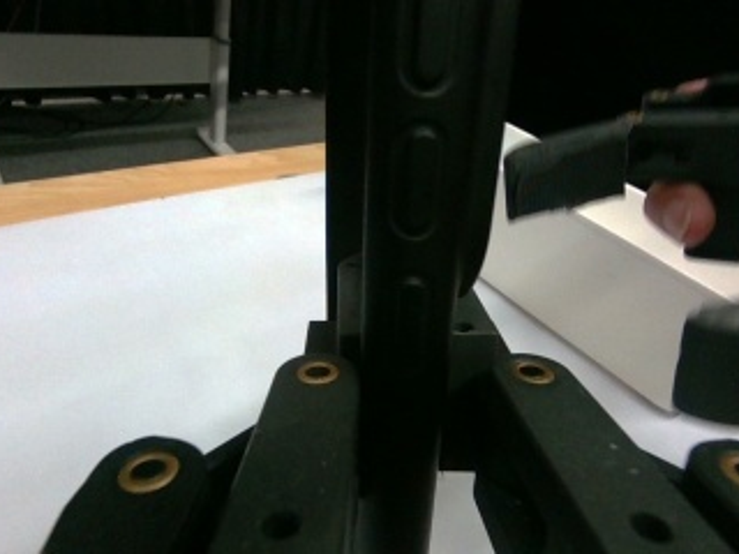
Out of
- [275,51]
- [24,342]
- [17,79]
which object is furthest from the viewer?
[275,51]

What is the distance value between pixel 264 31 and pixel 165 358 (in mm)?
2312

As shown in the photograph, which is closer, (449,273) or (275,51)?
(449,273)

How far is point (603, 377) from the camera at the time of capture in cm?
36.1

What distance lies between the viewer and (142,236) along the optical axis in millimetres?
371

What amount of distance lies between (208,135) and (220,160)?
1.494 meters

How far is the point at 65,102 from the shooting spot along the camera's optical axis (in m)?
1.944

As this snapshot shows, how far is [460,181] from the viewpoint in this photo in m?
0.061

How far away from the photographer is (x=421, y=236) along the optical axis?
0.063 m

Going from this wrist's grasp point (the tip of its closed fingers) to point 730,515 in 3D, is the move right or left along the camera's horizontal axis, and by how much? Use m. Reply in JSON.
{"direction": "right", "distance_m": 0.032}

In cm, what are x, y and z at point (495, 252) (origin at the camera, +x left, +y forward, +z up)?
(-9.8, 39.9, 1.9)

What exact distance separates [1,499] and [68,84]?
5.366 feet

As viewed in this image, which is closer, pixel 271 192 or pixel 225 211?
pixel 225 211

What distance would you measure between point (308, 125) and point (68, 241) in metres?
2.089

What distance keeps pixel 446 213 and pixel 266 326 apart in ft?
0.907

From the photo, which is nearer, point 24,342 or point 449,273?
point 449,273

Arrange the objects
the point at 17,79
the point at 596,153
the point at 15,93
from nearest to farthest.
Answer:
the point at 596,153, the point at 17,79, the point at 15,93

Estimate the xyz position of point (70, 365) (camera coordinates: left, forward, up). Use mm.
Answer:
(164, 266, -49)

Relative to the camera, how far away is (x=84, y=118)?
188.4 cm

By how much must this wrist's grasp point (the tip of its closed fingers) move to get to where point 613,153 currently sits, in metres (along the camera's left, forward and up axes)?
(-0.073, 0.050, 0.047)

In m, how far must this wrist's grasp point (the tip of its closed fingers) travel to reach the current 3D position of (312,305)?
0.242

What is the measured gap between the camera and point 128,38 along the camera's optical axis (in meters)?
1.502

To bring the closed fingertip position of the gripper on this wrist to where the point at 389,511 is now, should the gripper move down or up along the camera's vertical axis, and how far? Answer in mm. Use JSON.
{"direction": "down", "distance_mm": 30}

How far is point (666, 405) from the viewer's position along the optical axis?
1.108 ft

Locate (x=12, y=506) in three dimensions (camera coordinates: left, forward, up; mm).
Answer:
(152, 205, -98)

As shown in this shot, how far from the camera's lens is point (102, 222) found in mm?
374

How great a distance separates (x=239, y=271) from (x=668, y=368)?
29.6cm
